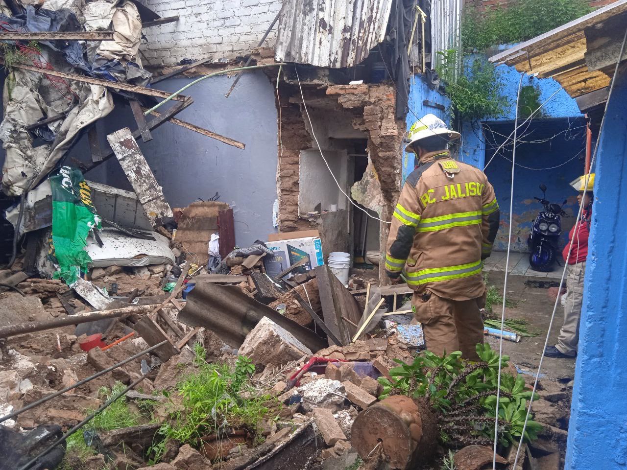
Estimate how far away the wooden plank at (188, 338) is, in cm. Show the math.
Edges: (176, 348), (198, 327)
Actual span ≈ 31.1 cm
Span in pixels = √((198 - 176)² + (348 - 327)²) = 30 px
Focal length ≈ 480 px
Depth = focal length × actual span / span in pixels = 480 × 31.1 / 30 = 497.6 cm
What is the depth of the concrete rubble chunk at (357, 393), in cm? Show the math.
Edges: (342, 382), (374, 402)
Actual span ≈ 27.4 cm
Span in pixels = √((374 - 342)² + (402 - 382)²) = 38 px
Depth = focal length × actual span / span in pixels = 480 × 27.4 / 38 = 346.1 cm
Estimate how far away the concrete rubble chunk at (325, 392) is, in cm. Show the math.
Edges: (299, 393), (346, 393)
Actual span ≈ 35.4 cm
Span in pixels = 346 - 299 = 47 px
Depth = focal length × actual span / span in pixels = 480 × 35.4 / 47 = 361.5 cm
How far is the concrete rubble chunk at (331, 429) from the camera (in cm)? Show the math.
Edges: (314, 408), (335, 443)
Actual span ≈ 27.5 cm
Span in pixels = √((335 - 314)² + (443 - 408)²) = 41 px
Depth = focal length × actual span / span in pixels = 480 × 27.5 / 41 = 322.0 cm
